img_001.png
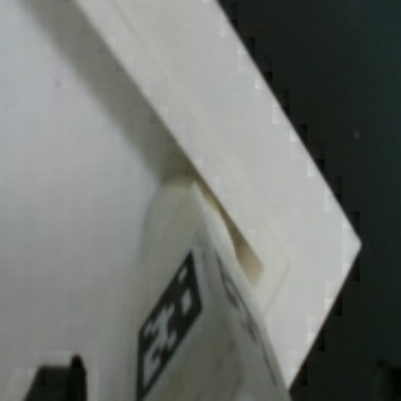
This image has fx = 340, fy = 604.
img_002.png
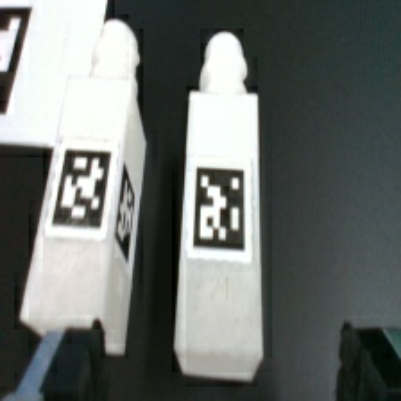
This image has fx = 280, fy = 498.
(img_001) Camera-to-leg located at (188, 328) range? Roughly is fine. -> Its depth is about 76 mm.
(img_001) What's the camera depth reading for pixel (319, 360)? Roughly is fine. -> Around 166 mm.
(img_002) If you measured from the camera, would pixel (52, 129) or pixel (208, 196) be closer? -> The closer one is pixel (208, 196).
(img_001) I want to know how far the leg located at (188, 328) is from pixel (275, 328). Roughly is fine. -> Best guess: 59 mm.
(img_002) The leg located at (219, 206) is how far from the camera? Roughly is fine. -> Somewhere near 110 mm.
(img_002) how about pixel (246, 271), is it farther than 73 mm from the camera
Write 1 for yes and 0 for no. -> 1
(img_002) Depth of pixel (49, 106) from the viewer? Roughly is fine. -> Maybe 161 mm.
